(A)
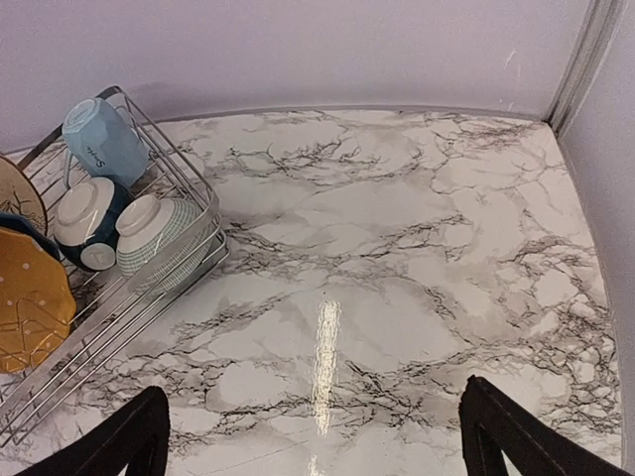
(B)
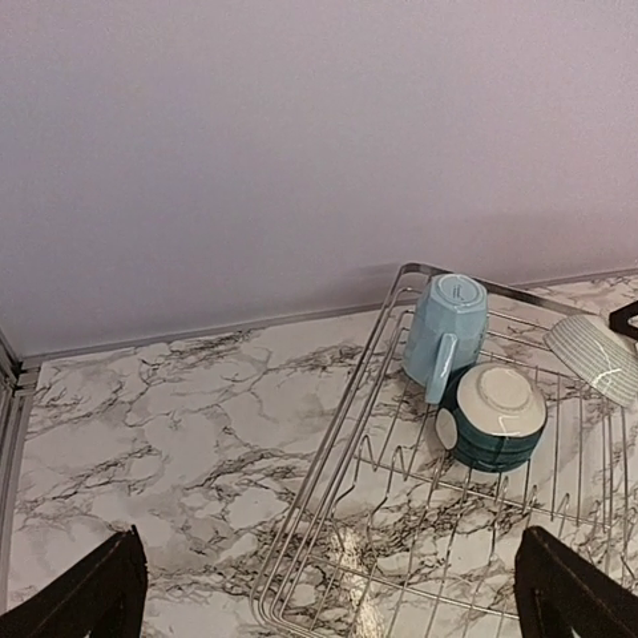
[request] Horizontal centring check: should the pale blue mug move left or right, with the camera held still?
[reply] left
